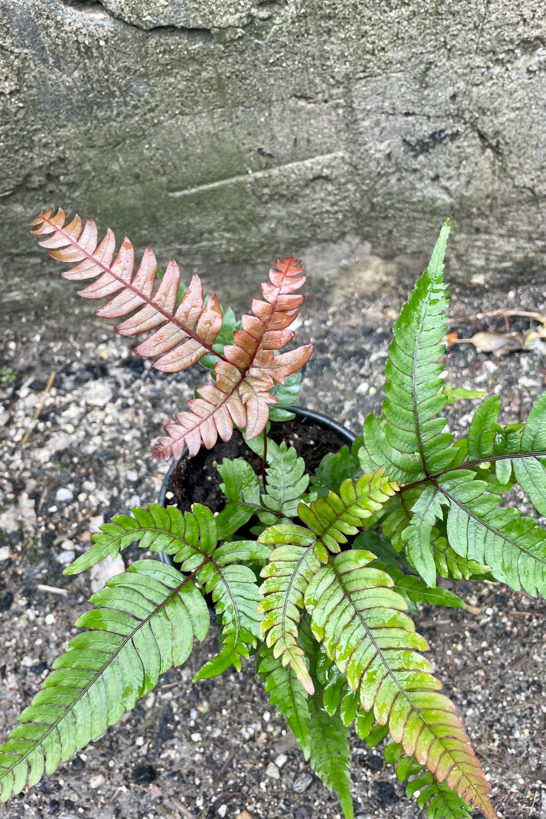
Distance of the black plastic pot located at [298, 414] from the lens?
46.8 centimetres
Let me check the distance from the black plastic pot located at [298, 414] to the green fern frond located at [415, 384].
13.0 centimetres
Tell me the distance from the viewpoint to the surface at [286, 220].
55.7 centimetres
